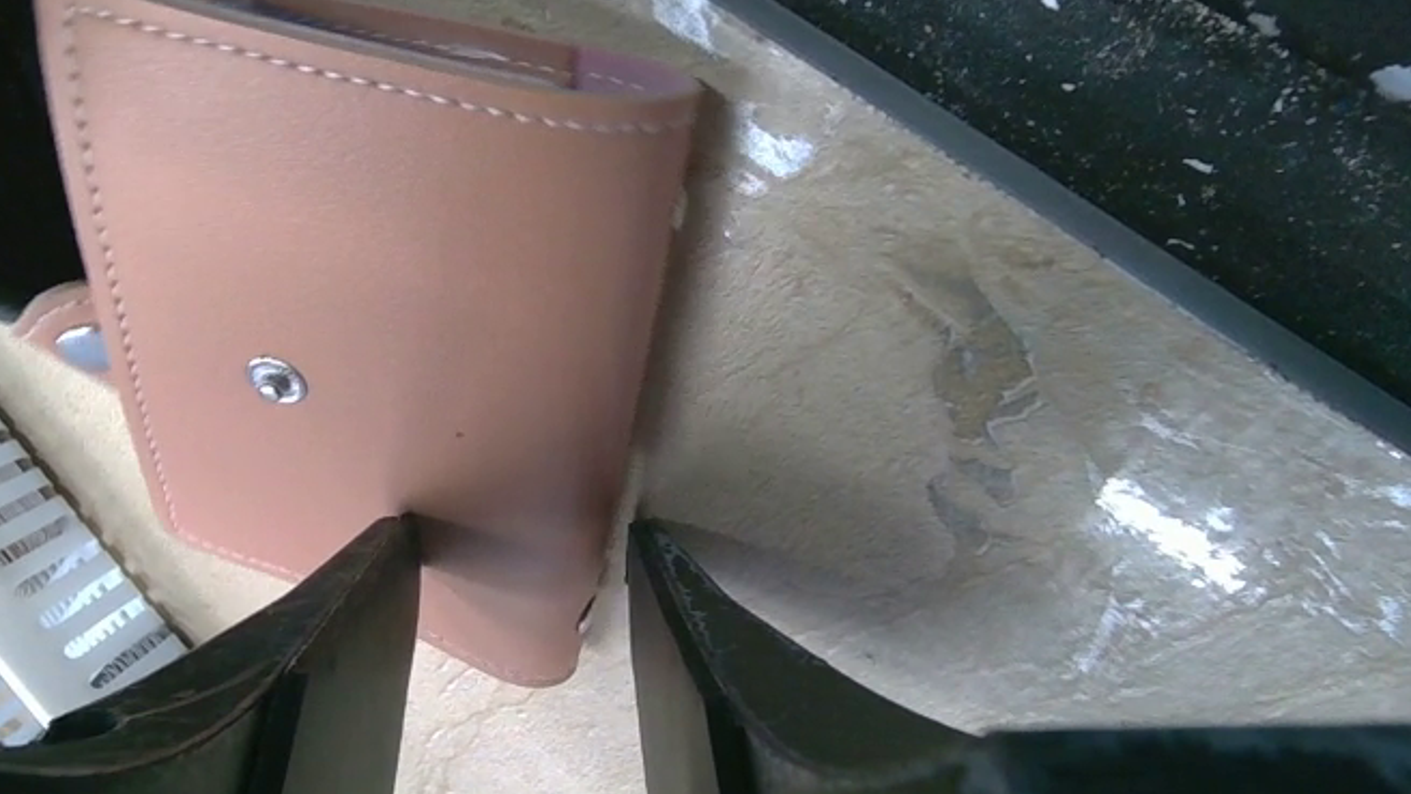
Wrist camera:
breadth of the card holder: 78 mm
